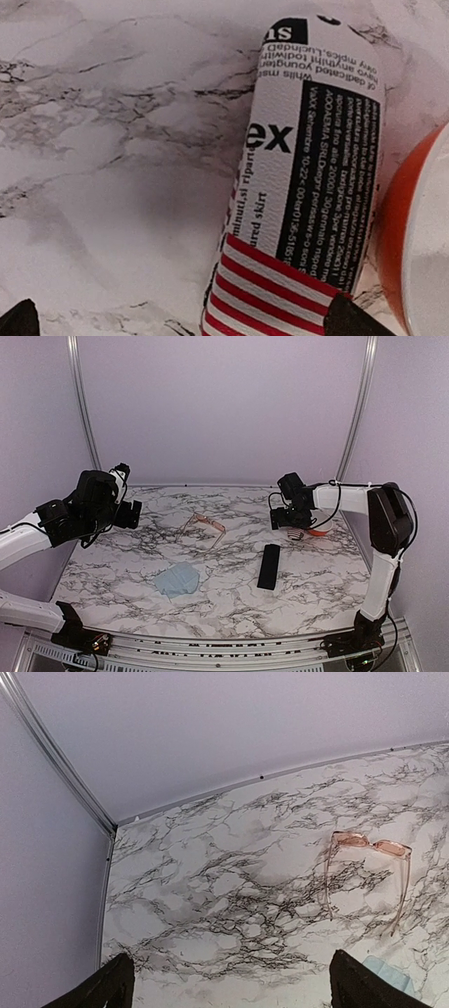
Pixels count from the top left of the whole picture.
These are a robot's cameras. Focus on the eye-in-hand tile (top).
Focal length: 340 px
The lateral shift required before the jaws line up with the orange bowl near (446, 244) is 0.151 meters to the right.
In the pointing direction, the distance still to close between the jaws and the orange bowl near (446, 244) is 0.046 meters.
